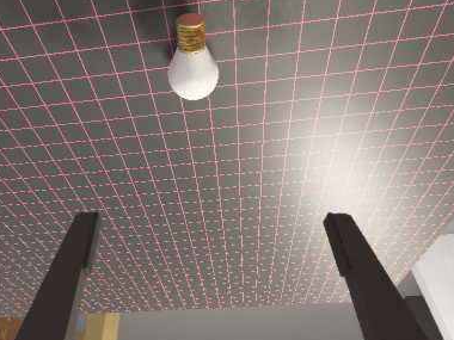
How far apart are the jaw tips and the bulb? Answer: 7.7 centimeters
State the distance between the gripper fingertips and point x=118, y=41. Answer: 10.8 centimeters
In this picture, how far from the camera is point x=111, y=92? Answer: 20.2 centimeters
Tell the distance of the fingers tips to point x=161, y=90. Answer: 10.0 centimeters
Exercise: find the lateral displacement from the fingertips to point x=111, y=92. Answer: left 5.5 centimeters
